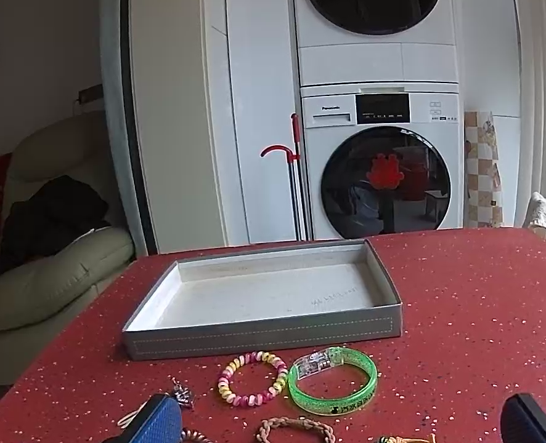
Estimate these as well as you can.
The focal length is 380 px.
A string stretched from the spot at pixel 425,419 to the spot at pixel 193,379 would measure 214 mm.
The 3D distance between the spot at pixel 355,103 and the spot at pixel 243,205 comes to 590 mm.
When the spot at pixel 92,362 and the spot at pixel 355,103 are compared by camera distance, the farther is the spot at pixel 355,103.
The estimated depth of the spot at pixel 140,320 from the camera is 415 mm.
